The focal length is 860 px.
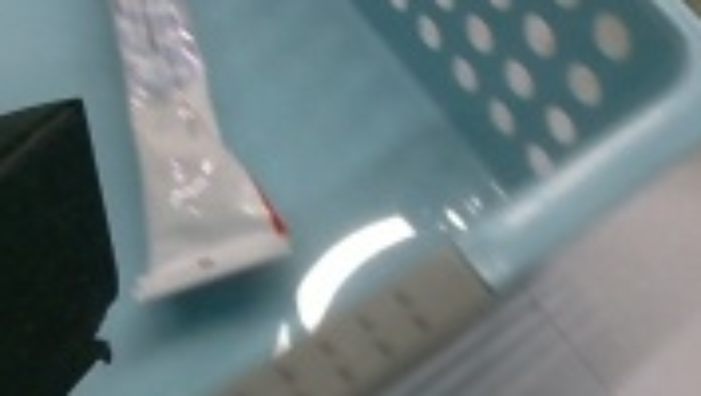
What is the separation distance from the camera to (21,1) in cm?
24.2

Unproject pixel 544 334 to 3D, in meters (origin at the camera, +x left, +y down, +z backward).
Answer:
(-0.049, 0.034, -0.209)

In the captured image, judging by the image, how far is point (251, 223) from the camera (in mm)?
197

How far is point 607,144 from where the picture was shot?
5.45 inches

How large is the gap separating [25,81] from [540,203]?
152mm

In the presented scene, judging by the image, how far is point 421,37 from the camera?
0.223 metres

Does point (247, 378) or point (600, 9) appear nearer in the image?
point (247, 378)

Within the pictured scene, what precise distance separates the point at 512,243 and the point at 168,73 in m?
0.111

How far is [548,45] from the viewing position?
181 mm

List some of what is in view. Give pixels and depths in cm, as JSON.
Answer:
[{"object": "blue basket", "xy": [568, 41], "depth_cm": 17.5}]

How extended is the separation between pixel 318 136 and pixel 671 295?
0.101 m

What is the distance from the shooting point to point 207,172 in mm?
200

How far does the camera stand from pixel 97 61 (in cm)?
23.5

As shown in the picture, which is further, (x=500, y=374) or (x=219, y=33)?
(x=219, y=33)

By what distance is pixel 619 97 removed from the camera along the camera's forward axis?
0.168m

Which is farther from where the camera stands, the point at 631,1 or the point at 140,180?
the point at 140,180

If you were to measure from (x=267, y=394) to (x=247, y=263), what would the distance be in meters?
0.082

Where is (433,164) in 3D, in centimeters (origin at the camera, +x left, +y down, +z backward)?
(-2.2, -0.9, -22.6)
